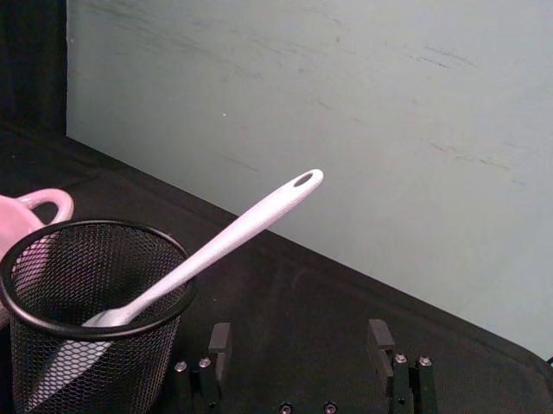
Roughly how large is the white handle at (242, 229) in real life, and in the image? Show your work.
Real span ≈ 13.0 cm
Edges: (131, 313), (320, 171)
Span in pixels = √((320 - 131)² + (313 - 171)²) = 236 px
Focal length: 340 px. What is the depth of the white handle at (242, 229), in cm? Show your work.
Depth = focal length · real span / span in pixels = 340 · 13.0 / 236 = 18.7 cm
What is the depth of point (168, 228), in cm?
38.6
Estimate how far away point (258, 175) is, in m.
0.769
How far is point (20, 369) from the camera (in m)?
0.159
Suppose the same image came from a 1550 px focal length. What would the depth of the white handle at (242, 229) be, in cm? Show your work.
Depth = focal length · real span / span in pixels = 1550 · 13.0 / 236 = 85.4 cm
